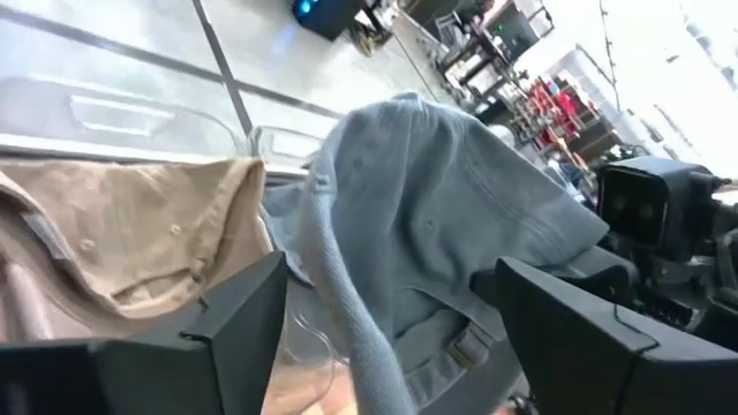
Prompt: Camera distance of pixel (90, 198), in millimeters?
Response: 291 mm

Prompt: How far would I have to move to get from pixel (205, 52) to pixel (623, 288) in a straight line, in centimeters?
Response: 253.6 cm

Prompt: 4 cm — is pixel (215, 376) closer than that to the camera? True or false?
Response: false

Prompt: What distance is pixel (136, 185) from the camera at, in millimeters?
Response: 328 mm

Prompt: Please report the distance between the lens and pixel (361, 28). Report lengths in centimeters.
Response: 458.1 cm

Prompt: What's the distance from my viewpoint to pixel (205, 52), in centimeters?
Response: 223.5 cm

